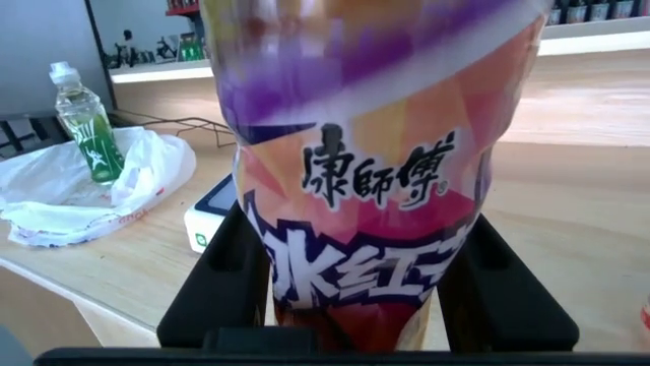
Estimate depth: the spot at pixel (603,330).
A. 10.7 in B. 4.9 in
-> A
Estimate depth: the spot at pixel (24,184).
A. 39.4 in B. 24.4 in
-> B
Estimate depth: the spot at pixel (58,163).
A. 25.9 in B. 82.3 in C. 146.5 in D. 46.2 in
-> A
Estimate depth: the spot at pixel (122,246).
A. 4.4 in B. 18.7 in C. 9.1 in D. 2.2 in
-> B
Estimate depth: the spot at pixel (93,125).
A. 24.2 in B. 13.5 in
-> A
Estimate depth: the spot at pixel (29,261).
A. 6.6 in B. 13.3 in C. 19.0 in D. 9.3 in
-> C
